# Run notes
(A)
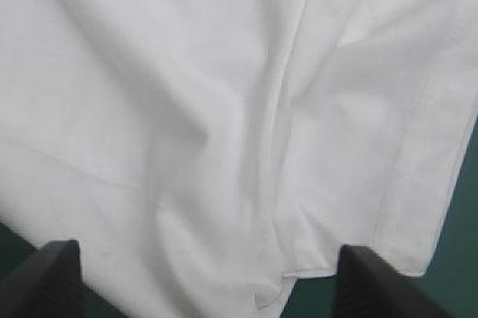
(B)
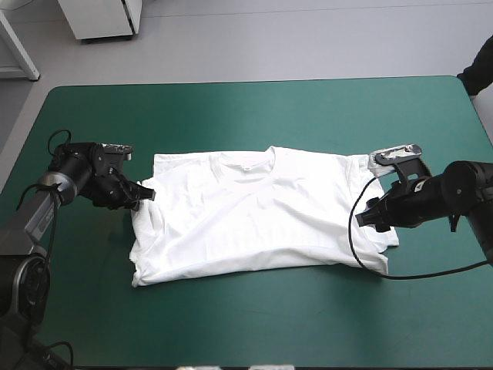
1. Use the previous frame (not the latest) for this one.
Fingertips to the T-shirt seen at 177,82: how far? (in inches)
5.8
